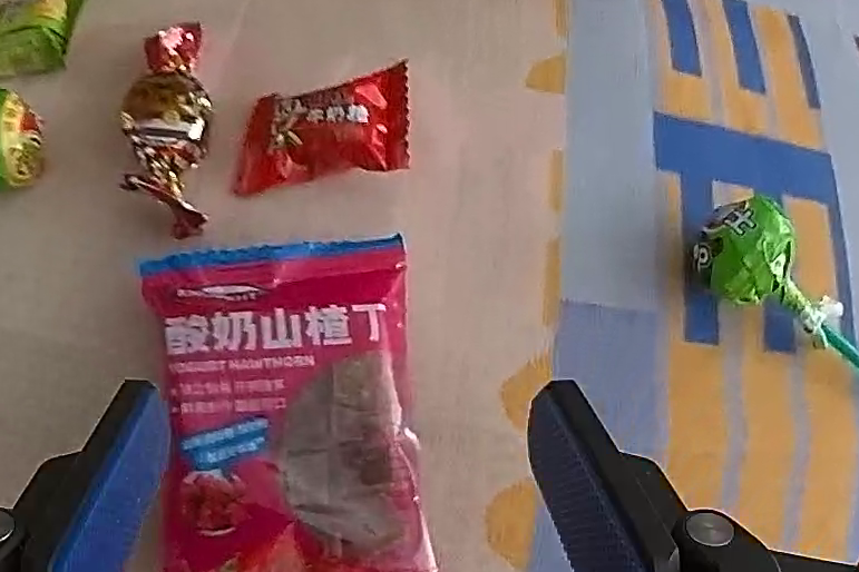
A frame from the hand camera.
Query: Suppose the frame gets spun around a half turn. Would the gold-and-red twisted sweet then be to the right or left of the red candy packet near column 325, row 130?
Result: Right.
Query: If objects are stored in an array ordered by image column, with index 0 at the left, which gets index 0: the red candy packet near column 325, row 130 or the gold-and-red twisted sweet?
Result: The gold-and-red twisted sweet.
Query: In an unaltered print of this photo, which half, left or right, should you tell a friend to check for the red pouch?
Result: Left.
Query: From which side should air be blown at the red pouch to move it toward the photo's middle, right or left?
Result: Left.
